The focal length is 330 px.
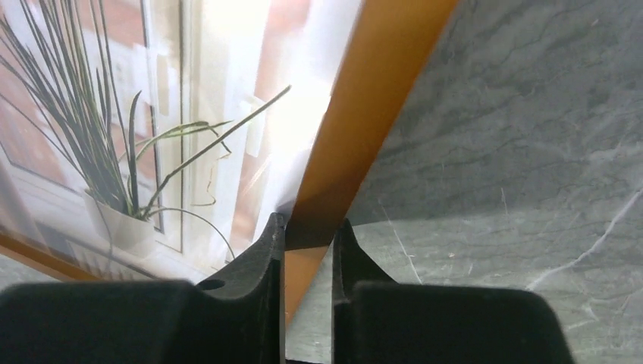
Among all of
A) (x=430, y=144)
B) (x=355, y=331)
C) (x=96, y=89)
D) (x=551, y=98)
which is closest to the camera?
(x=355, y=331)

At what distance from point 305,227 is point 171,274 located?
0.455ft

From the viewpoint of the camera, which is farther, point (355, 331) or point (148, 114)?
point (148, 114)

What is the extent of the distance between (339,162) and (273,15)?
2.03 inches

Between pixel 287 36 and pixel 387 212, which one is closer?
pixel 287 36

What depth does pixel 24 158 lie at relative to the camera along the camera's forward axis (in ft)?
0.62

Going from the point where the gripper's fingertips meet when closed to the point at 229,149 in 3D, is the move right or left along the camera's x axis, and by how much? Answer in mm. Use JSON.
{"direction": "left", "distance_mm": 36}

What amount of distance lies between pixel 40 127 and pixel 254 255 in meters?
0.15

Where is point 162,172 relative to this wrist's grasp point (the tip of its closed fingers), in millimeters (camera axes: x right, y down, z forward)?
(-76, -23, 13)

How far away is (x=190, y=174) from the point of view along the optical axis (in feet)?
0.52

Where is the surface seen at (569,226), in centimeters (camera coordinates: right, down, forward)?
(8.9, 1.7, 12.0)

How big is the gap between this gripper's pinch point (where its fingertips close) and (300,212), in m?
0.02

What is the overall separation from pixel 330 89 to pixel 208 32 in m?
0.05

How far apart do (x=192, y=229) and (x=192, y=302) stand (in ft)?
0.54

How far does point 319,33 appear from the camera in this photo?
0.334 feet

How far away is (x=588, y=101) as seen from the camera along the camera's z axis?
92mm

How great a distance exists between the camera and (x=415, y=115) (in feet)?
0.36

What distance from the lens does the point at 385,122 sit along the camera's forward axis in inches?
4.06

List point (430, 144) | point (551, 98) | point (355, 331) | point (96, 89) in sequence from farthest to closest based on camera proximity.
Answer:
point (96, 89)
point (430, 144)
point (551, 98)
point (355, 331)

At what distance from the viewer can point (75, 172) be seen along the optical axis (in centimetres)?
18.2

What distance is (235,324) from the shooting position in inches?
1.79

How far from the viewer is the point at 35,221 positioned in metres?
0.23

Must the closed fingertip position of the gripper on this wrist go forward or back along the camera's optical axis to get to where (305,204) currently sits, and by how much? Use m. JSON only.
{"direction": "back", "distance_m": 0.020}

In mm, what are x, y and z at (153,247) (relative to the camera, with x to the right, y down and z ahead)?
(-111, 43, 209)

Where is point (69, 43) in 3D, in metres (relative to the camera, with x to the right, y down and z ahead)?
(-0.104, -0.055, 0.131)

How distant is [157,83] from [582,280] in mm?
190

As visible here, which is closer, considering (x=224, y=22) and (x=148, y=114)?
(x=224, y=22)
